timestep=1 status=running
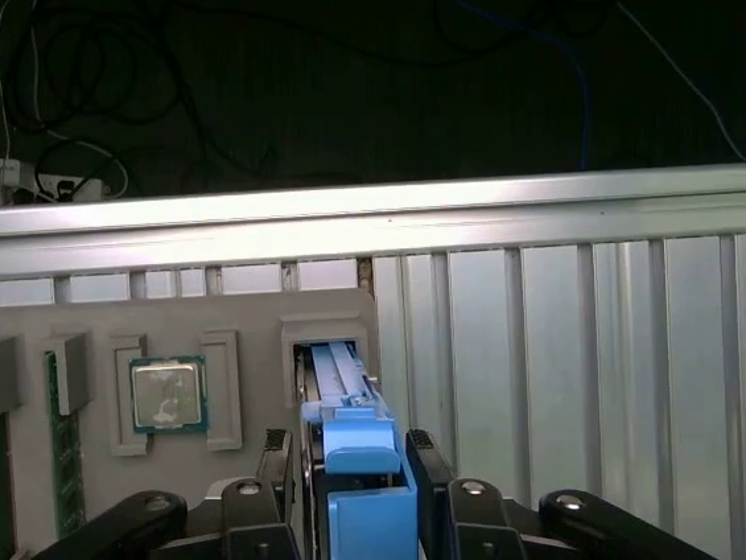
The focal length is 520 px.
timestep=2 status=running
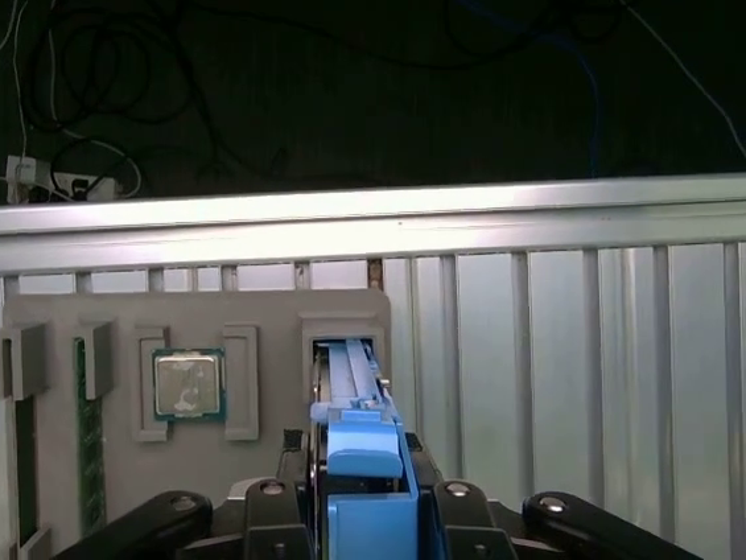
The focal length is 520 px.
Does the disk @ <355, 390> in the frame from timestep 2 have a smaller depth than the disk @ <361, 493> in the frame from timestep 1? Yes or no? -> No
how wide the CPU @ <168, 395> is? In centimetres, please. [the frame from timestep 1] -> 3.7 cm
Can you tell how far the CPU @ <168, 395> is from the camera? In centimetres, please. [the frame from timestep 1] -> 25.6 cm
